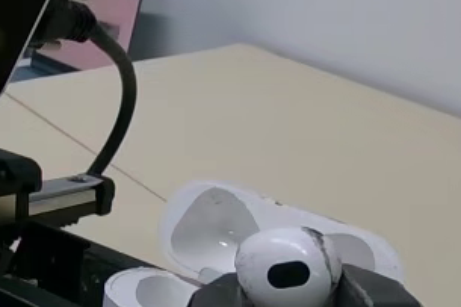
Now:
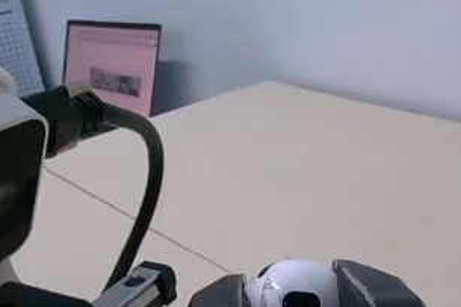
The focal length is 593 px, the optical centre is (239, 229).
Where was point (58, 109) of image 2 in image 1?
moved
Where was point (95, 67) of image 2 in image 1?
hidden
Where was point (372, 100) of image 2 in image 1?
[346, 75]
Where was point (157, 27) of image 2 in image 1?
out of view
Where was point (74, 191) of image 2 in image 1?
[38, 120]
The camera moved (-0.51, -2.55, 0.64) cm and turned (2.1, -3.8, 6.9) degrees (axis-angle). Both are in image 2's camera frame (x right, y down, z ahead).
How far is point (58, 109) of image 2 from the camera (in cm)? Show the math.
Same point in image 1: it moved, so can't triangulate
Estimated depth ~ 15.1 cm
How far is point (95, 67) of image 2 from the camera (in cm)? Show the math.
Same point in image 1: hidden, so can't triangulate
Estimated depth ~ 117.5 cm
